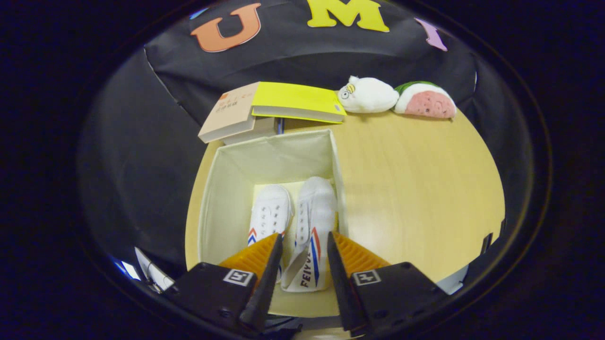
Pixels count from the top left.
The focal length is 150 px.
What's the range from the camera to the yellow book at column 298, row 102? roughly 14.4 in
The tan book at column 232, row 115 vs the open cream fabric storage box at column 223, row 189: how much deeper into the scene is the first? roughly 4.2 in
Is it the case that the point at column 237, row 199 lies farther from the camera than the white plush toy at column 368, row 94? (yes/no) no
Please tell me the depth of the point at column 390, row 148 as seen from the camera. roughly 14.2 in
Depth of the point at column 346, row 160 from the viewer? roughly 14.1 in
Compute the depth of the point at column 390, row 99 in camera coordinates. roughly 13.9 in
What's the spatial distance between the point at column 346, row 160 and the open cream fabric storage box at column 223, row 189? roughly 10.9 in
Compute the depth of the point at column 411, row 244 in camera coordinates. roughly 8.8 in
